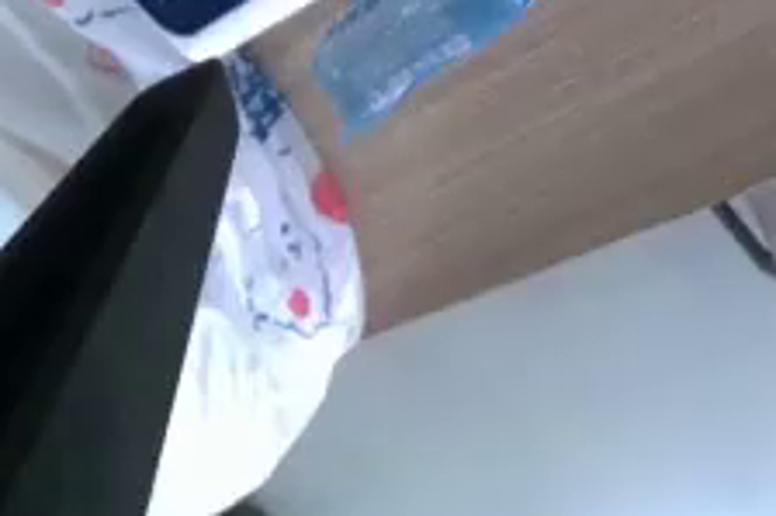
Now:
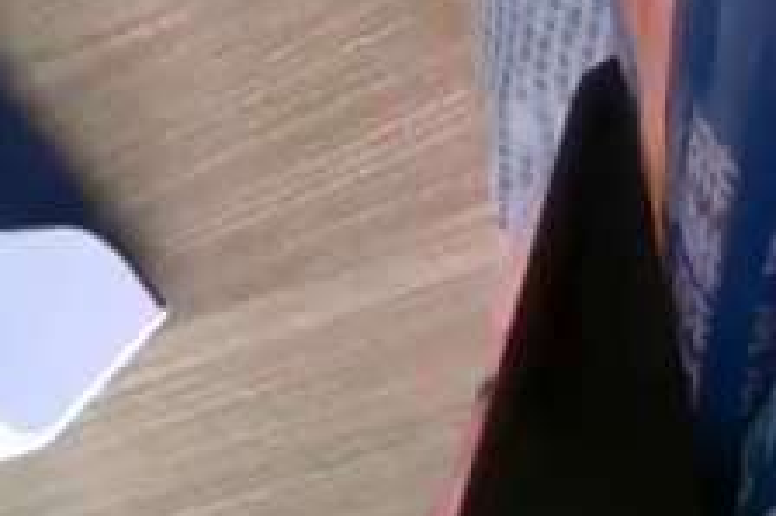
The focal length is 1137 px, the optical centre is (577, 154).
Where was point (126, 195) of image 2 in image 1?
out of view
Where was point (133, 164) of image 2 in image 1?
out of view
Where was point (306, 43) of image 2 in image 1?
out of view
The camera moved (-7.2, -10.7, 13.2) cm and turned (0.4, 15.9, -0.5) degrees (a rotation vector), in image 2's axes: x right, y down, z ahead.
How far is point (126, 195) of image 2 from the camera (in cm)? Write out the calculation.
In image 1: out of view, so can't triangulate
Estimated depth ~ 20.9 cm
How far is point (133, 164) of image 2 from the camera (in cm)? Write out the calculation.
In image 1: out of view, so can't triangulate
Estimated depth ~ 20.5 cm
